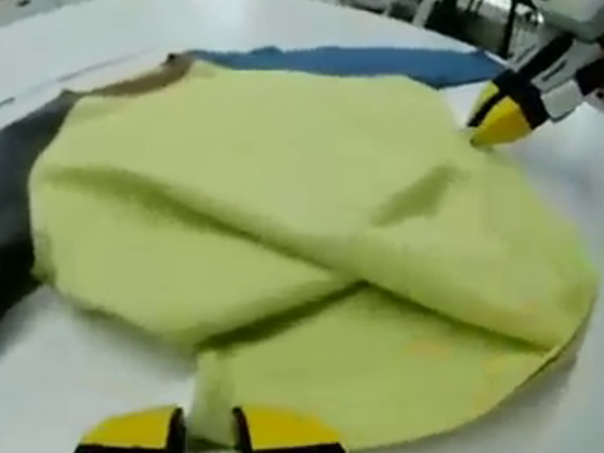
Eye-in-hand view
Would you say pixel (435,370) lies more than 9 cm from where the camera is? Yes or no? Yes.
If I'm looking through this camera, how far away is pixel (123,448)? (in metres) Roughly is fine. 0.08
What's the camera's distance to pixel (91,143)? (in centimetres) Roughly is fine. 23
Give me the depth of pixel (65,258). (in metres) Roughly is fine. 0.16
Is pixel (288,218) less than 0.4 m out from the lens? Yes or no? Yes.
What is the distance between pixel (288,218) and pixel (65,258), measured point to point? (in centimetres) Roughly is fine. 10
